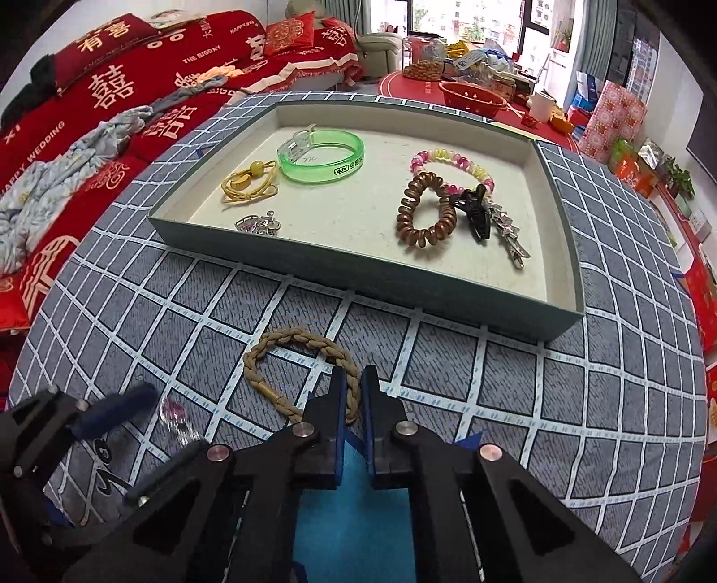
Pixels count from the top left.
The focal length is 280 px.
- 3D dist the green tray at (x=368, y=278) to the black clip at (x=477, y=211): 3.7in.
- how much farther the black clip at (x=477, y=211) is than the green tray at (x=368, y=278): 1.0in.
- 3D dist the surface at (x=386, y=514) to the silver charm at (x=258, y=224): 7.4in.
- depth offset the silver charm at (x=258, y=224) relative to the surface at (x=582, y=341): 2.0in.
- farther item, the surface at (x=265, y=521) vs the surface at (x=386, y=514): The surface at (x=386, y=514).
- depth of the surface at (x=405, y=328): 5.6in.
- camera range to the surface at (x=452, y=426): 4.5in.
